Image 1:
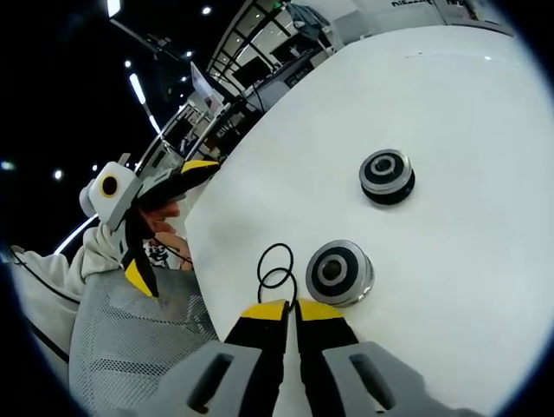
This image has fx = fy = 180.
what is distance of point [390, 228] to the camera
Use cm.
10.8 cm
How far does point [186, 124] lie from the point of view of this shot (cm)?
290.7 cm
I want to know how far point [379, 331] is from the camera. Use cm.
7.8 cm
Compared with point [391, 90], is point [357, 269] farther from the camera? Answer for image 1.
no
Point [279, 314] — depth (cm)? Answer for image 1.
8.1 cm
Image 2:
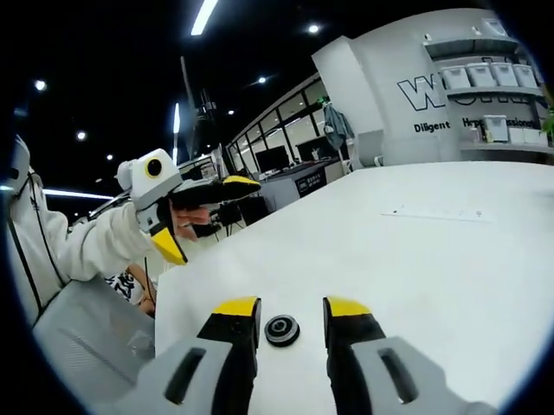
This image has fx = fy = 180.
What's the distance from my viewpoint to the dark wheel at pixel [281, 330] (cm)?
18.0 cm
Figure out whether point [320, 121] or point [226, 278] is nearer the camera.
point [226, 278]
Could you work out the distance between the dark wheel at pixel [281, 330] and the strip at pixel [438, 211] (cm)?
39.5 cm
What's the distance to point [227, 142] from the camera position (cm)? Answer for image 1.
334.3 cm
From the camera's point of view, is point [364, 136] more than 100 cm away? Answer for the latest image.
yes
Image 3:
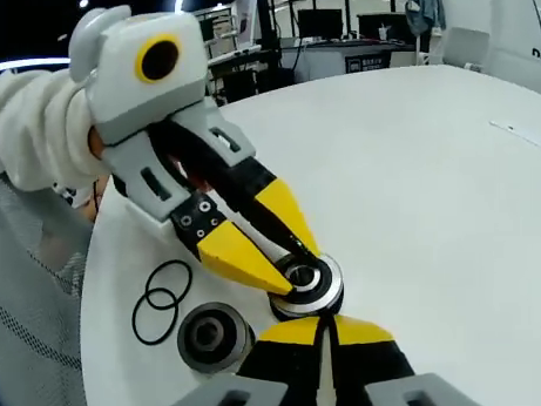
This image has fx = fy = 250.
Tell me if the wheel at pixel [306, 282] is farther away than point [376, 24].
no
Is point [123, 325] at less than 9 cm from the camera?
no
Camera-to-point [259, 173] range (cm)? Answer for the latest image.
13.7 cm
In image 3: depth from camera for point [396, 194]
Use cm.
18.4 cm
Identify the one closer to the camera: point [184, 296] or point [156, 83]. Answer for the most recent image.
point [156, 83]
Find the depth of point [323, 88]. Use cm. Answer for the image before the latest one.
298.1 cm
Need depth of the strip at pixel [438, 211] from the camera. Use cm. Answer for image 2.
30.7 cm
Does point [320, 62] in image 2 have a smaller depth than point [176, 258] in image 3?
no
